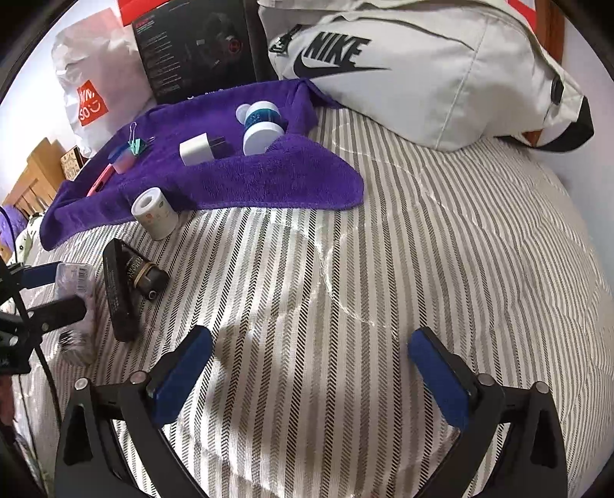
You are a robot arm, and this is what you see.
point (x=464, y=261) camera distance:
5.1 inches
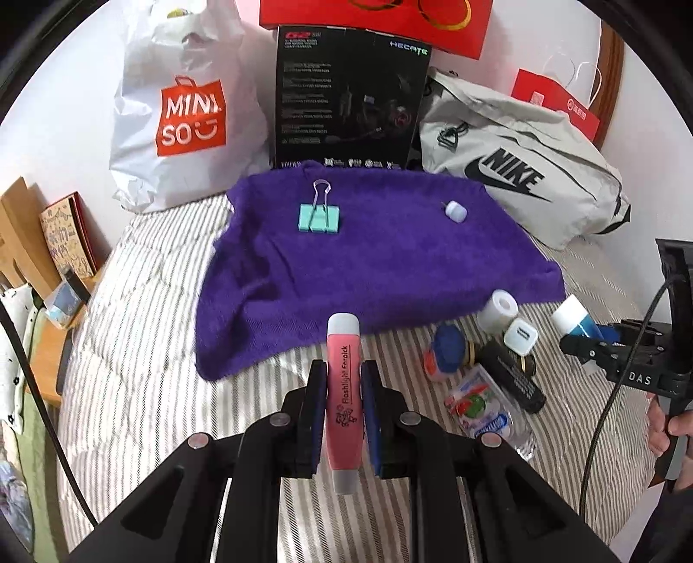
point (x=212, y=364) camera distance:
5.9 inches
